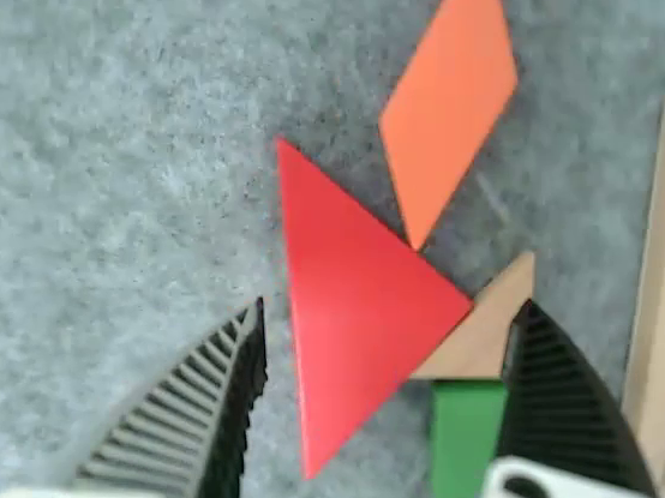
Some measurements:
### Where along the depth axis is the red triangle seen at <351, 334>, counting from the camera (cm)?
The depth is 14.6 cm.

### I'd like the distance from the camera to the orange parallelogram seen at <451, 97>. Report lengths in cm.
That's 13.8 cm.

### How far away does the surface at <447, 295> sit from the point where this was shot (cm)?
The surface at <447, 295> sits about 14.5 cm away.

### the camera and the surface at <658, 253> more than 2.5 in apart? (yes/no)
yes

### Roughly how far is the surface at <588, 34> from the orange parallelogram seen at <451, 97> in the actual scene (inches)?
The distance is about 1.5 in.

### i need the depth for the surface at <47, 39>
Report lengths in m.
Roughly 0.135 m from the viewpoint.

